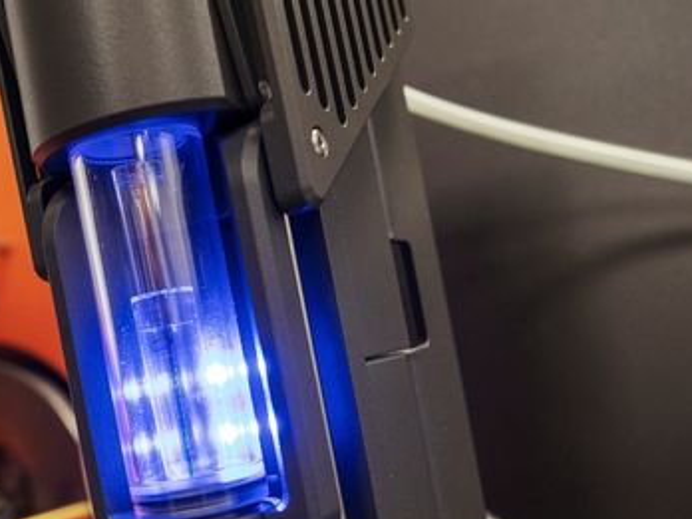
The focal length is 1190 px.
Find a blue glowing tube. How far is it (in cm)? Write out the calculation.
Pixel: (170, 321)
Endpoints: (130, 126), (205, 512)
Span in the image = sqrt((205 - 130)^2 + (512 - 126)^2) = 393 px
Real span: about 11.2 cm
Depth = focal length * real span / span in the image = 1190 * 11.2 / 393 = 33.9 cm
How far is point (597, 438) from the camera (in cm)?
44.8
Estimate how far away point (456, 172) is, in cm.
47.0
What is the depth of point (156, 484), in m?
0.34
